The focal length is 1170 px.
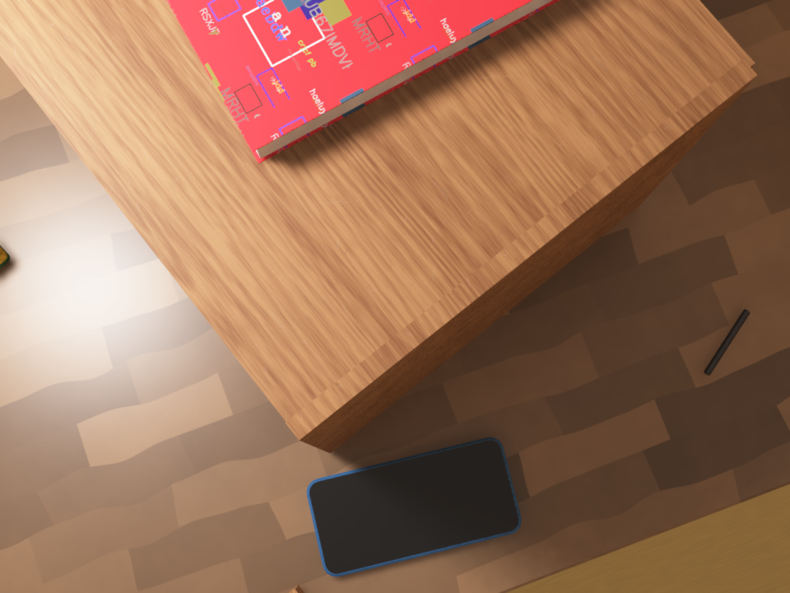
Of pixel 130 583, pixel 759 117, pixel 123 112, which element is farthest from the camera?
pixel 759 117

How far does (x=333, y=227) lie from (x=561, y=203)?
0.377 feet

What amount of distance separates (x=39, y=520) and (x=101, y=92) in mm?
378

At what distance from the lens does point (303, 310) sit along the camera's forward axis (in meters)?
0.576

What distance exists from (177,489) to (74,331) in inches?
5.51

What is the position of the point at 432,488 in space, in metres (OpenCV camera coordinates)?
(0.027, 0.138, 0.837)

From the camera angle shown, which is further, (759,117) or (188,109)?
(759,117)

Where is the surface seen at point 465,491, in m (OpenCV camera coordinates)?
(0.050, 0.140, 0.836)

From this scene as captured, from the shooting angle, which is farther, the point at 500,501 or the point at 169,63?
the point at 500,501

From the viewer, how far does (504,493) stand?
0.836 meters

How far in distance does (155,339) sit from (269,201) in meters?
0.309

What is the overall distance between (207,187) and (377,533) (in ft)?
1.122

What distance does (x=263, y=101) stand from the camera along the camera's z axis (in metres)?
0.569

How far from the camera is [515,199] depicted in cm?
58.5

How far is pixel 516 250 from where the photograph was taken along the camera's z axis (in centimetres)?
58.1

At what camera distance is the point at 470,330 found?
754 mm

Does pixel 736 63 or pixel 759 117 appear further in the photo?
pixel 759 117

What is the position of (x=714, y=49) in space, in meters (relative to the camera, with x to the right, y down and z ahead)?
(0.164, -0.127, 0.598)

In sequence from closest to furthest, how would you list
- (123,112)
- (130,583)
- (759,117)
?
(123,112), (130,583), (759,117)

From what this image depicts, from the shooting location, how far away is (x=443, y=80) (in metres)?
0.595

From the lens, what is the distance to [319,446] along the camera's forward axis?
707 millimetres

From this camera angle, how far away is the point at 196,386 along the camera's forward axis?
33.70 inches

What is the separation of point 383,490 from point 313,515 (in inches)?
2.09
